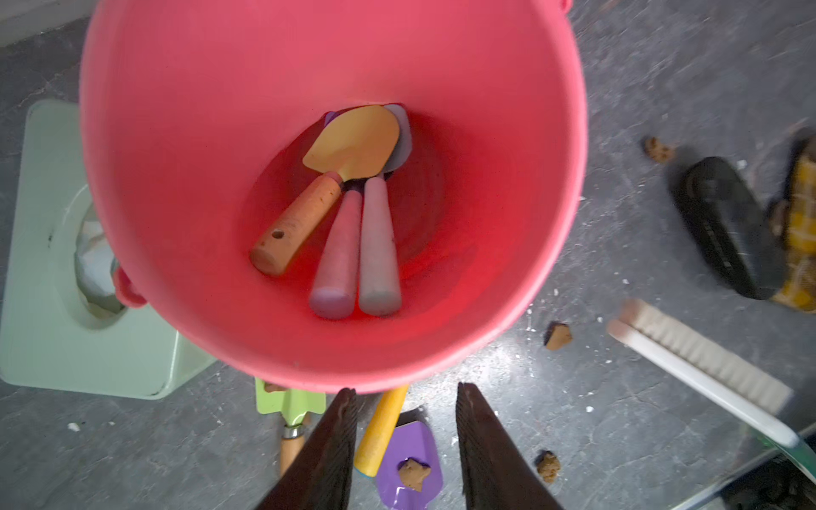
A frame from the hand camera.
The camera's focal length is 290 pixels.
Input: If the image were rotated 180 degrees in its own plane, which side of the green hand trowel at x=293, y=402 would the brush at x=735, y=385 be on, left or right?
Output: left
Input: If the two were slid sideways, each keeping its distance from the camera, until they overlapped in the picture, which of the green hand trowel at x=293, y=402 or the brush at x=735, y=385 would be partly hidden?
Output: the green hand trowel
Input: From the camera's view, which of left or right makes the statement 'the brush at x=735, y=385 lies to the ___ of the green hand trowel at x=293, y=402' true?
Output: right
